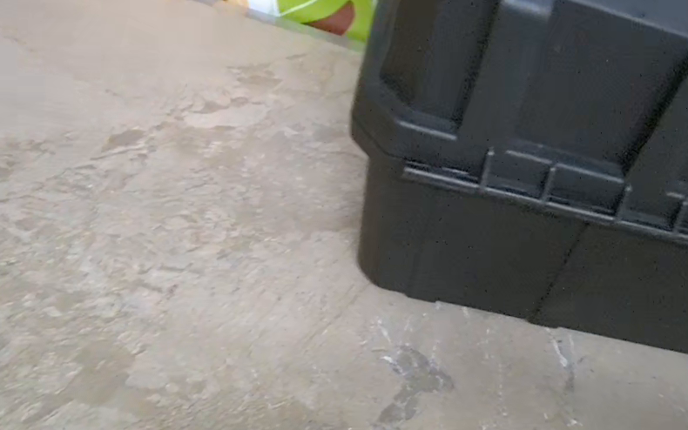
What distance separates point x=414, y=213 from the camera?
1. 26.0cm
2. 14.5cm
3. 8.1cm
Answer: 1.
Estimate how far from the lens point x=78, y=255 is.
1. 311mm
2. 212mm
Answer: 1.
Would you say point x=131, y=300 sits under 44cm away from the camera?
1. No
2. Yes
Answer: 2.
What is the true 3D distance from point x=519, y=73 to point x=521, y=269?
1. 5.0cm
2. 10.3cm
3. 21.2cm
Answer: 2.
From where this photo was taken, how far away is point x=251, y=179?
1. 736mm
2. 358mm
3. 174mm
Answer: 2.
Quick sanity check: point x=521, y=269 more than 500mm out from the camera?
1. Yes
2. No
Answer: 2.
